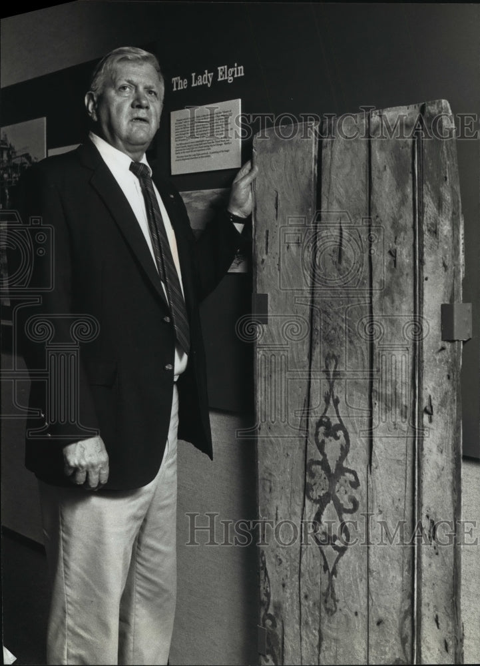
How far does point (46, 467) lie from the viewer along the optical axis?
2289mm

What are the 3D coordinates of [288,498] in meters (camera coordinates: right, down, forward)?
(0.15, 0.50, 2.15)

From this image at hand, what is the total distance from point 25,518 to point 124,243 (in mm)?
1272

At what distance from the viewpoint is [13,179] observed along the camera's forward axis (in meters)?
2.47

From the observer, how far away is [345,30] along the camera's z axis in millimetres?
1986

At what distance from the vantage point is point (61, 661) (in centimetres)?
229

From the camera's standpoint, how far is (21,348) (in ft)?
7.67

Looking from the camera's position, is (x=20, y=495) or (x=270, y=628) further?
(x=20, y=495)

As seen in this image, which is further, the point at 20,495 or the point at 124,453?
the point at 20,495

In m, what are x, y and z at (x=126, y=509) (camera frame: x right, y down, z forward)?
(-0.35, 0.54, 2.19)

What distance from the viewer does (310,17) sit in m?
2.04

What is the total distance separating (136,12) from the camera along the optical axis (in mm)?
2266

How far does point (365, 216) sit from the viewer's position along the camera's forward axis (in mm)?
2002

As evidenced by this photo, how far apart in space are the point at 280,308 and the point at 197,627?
1095 millimetres

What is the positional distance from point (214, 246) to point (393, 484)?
0.89 meters

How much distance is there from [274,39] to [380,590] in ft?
5.32

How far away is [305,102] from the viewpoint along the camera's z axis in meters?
2.05

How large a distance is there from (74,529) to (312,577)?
75cm

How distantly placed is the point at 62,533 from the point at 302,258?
114cm

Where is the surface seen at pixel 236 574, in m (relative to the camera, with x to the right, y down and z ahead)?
(-0.01, 0.77, 2.27)
